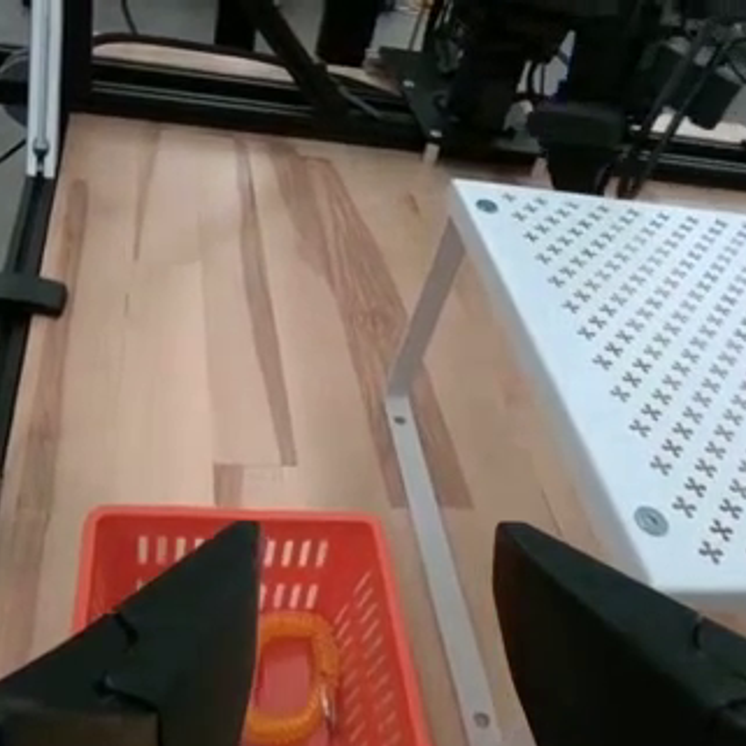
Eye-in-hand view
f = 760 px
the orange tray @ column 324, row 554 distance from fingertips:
195 mm
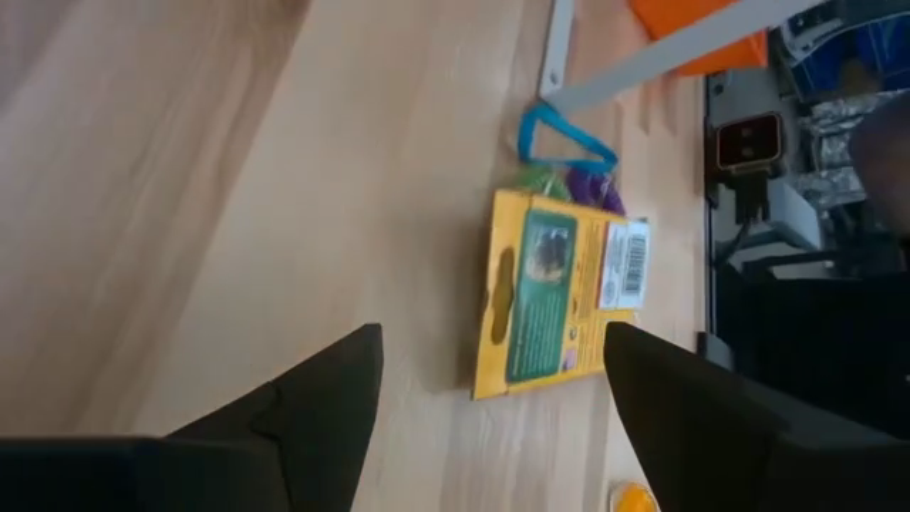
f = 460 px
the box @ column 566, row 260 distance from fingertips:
80 mm
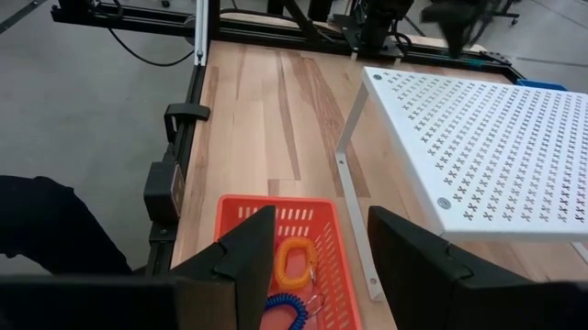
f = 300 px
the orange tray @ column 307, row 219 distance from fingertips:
198 mm
